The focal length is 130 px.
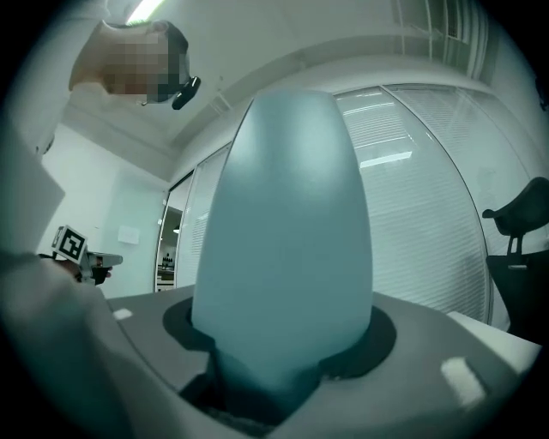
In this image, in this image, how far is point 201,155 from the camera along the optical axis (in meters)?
1.45

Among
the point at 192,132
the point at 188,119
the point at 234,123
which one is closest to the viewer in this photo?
the point at 234,123

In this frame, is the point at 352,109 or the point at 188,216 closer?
the point at 352,109

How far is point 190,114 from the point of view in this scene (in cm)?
152.6

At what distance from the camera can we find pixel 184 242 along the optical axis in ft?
3.59

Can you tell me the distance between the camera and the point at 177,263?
105.7 centimetres

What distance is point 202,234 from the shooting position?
3.241 ft

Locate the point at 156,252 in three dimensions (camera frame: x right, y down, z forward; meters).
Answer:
(-1.771, 0.521, 1.496)

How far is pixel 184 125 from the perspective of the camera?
167.1cm

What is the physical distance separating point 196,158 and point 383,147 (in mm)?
1977

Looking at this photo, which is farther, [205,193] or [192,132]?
[192,132]

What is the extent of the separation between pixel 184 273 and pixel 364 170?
1.49m

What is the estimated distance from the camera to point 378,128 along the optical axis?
1.798 feet

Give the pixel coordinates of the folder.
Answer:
(287, 231)

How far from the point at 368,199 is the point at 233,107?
2.15 metres

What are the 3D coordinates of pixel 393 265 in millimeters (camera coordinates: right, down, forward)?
(465, 189, 391)

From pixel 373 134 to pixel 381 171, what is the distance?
0.26 meters

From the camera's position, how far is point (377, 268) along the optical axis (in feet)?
1.38
